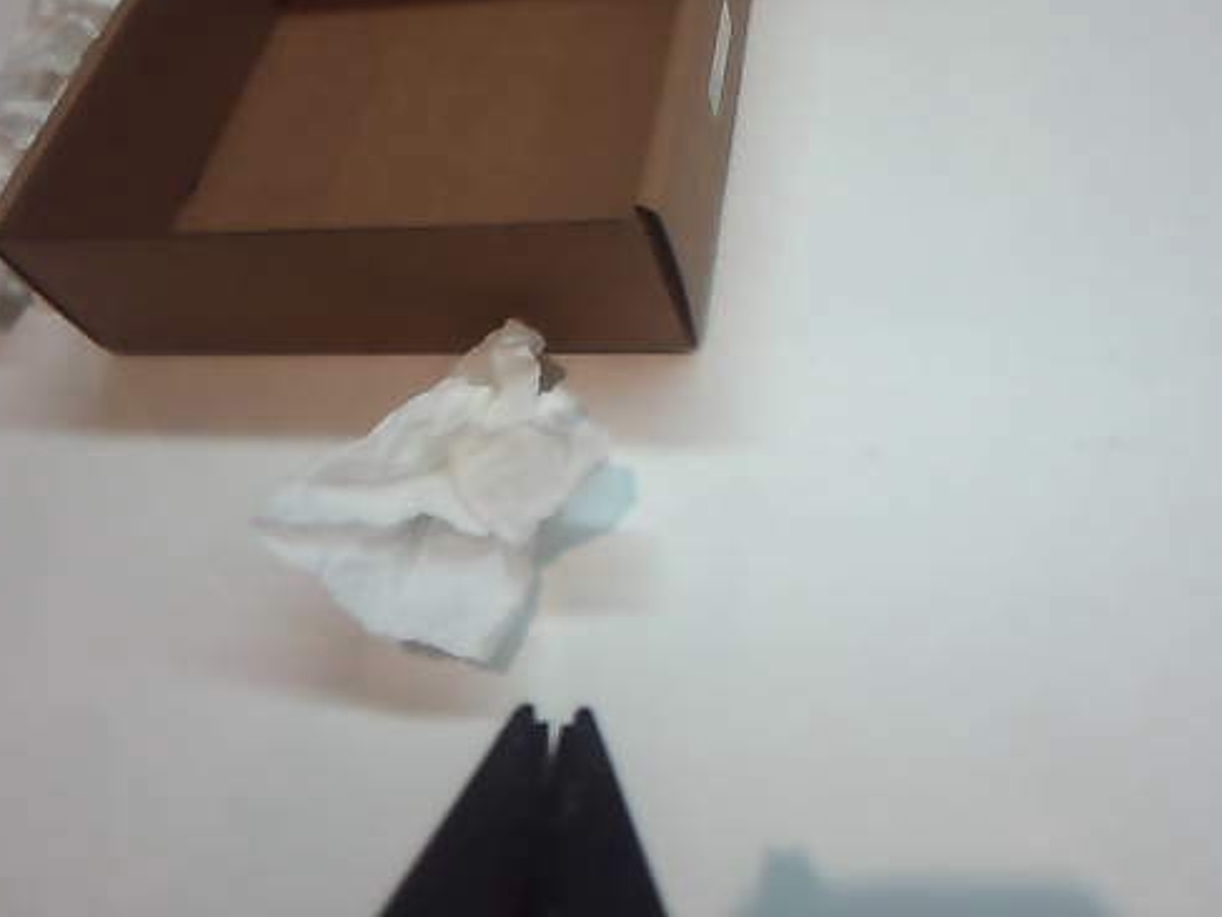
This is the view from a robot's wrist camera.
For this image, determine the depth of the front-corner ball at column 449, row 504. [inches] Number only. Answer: 11.4
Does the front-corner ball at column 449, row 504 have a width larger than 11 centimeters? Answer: nope
